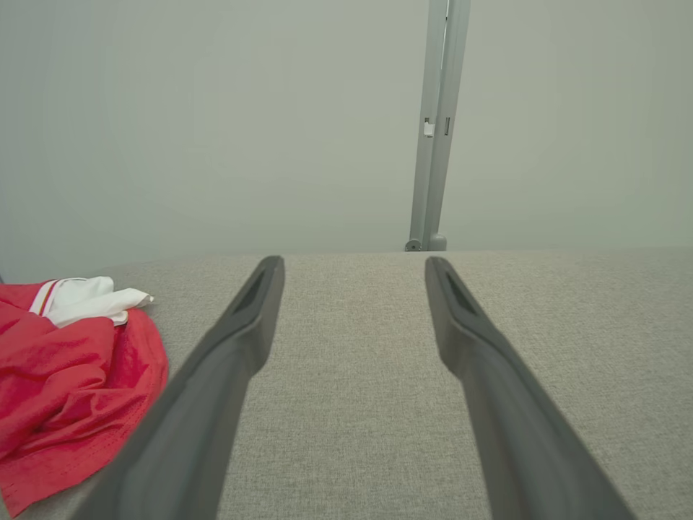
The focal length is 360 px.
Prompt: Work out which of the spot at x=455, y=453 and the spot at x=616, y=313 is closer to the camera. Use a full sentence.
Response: The spot at x=455, y=453 and the spot at x=616, y=313 differ in depth, and the closer of them is the spot at x=455, y=453.

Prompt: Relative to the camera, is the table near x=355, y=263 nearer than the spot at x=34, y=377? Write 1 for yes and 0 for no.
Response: 0

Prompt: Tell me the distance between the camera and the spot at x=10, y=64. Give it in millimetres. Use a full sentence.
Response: The spot at x=10, y=64 appears at a camera distance of 580 millimeters.

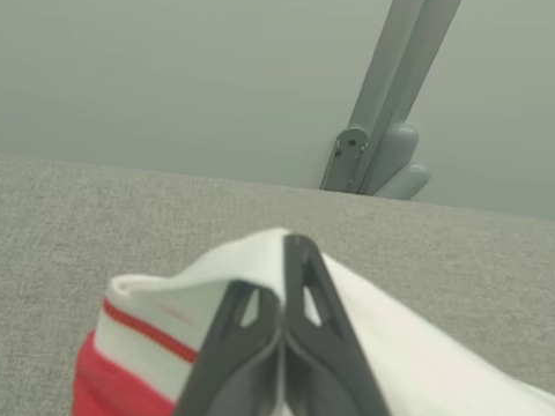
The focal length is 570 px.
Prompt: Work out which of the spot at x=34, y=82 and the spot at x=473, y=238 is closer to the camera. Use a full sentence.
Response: The spot at x=34, y=82 and the spot at x=473, y=238 differ in depth, and the closer of them is the spot at x=473, y=238.

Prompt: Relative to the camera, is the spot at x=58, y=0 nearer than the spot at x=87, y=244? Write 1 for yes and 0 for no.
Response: 0

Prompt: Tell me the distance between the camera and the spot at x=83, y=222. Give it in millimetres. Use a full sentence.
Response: The spot at x=83, y=222 appears at a camera distance of 266 millimeters.

